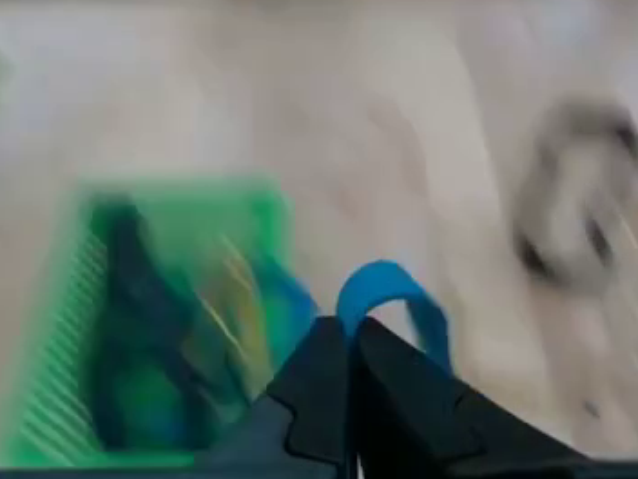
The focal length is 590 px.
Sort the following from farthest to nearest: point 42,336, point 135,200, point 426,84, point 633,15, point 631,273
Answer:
1. point 633,15
2. point 426,84
3. point 631,273
4. point 135,200
5. point 42,336

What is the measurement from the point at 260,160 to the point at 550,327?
213mm

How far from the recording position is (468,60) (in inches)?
18.93

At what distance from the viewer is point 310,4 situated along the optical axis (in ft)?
1.76

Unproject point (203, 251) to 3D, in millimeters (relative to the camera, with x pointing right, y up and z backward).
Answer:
(-64, -6, -324)

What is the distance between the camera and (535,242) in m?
0.36

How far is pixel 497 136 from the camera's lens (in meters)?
0.42

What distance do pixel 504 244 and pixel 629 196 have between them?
0.312 feet

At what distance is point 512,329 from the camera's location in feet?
1.07

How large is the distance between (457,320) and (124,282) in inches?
7.08

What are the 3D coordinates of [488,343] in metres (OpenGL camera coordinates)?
(0.090, -0.056, -0.319)

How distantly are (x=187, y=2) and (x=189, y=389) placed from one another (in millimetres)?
407

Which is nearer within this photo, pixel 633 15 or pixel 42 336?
pixel 42 336

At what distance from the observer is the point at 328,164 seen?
40.6cm

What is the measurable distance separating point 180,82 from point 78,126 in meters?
0.09

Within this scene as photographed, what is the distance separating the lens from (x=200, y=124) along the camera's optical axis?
1.423 ft

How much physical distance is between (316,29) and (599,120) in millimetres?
239

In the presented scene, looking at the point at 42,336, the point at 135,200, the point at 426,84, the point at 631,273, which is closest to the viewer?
the point at 42,336

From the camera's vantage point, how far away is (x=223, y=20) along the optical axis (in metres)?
0.52

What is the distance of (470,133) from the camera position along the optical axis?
42.5 cm

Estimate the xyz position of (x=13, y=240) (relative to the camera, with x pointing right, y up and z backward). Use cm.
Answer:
(-19.6, -0.1, -36.4)

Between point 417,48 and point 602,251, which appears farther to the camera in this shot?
point 417,48

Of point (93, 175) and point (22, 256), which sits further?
point (93, 175)
